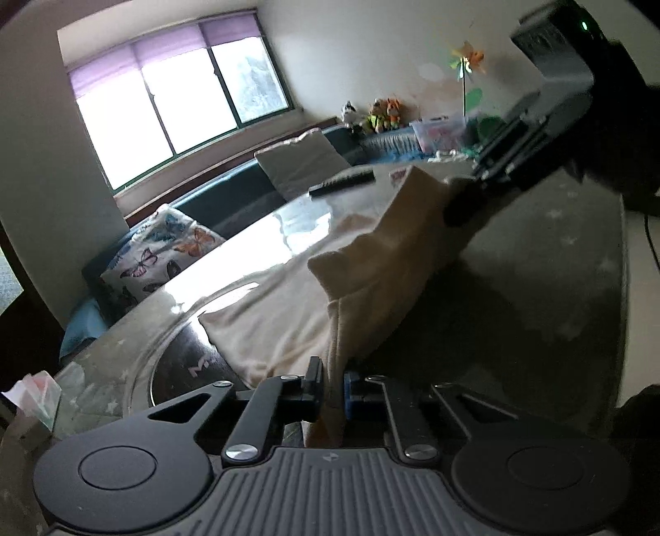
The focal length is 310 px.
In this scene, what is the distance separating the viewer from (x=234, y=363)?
286mm

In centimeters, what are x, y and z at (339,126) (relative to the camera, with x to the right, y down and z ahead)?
(6.4, -140.8, 236.9)

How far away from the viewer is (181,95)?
215.9 centimetres

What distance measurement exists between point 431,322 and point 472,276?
0.242 ft

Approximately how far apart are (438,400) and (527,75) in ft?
6.85

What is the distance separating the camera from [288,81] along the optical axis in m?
2.69

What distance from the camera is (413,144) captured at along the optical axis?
2.01 metres

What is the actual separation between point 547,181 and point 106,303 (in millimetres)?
1921

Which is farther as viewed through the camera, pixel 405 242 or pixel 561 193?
pixel 561 193

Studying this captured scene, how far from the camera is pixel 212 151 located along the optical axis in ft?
7.83

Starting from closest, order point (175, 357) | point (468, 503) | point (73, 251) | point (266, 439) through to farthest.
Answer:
point (468, 503) < point (266, 439) < point (175, 357) < point (73, 251)

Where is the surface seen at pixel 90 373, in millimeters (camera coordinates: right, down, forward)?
(-413, 142, 387)

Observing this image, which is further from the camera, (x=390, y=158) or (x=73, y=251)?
(x=390, y=158)

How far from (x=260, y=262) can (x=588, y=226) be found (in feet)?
1.59

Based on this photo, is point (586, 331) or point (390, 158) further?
point (390, 158)

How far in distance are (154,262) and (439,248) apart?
1.53 meters

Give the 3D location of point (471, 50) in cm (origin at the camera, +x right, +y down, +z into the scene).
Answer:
(85.4, -147.0, 129.7)

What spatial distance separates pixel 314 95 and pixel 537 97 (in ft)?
9.90

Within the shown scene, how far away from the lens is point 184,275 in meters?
0.58

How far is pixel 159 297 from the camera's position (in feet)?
1.75

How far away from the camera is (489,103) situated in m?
1.54

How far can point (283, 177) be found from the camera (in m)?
2.00

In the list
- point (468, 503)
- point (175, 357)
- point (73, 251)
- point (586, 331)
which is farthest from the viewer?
point (73, 251)
